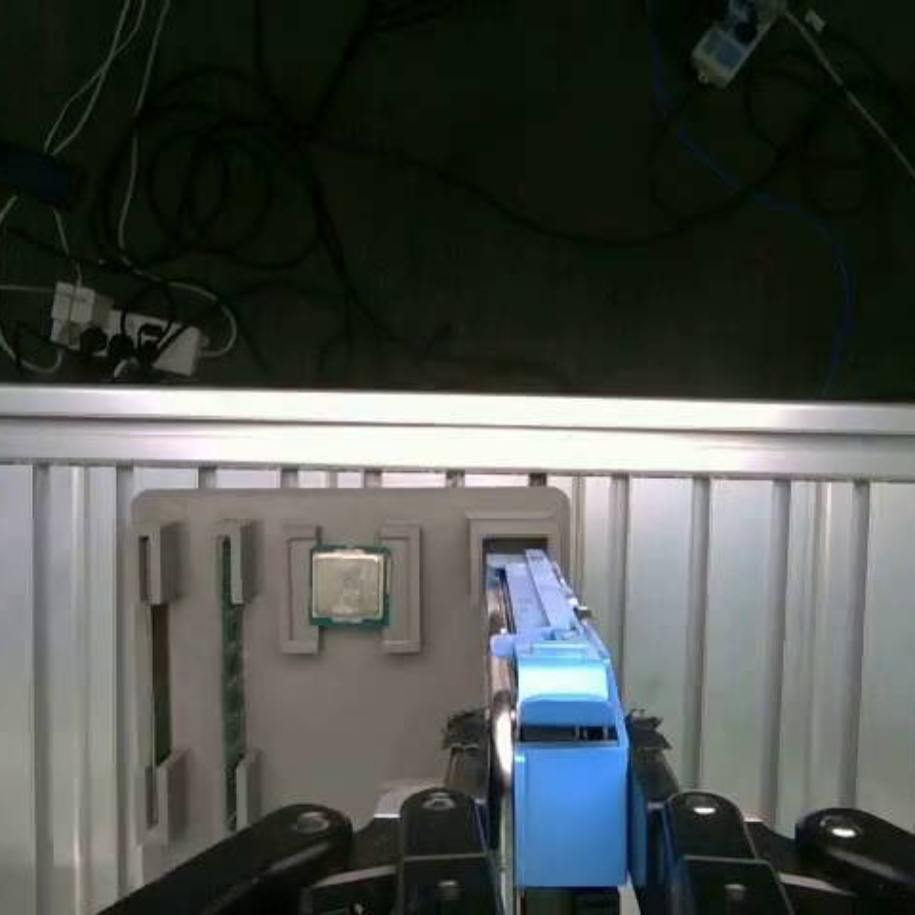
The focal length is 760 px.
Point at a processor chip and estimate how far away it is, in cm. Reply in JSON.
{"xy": [347, 586], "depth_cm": 34.1}
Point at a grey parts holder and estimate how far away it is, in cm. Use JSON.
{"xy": [351, 525], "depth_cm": 35.0}
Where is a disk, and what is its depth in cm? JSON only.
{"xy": [563, 763], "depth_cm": 13.3}
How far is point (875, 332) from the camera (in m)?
1.15
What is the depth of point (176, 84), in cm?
112.0
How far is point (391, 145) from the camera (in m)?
1.12
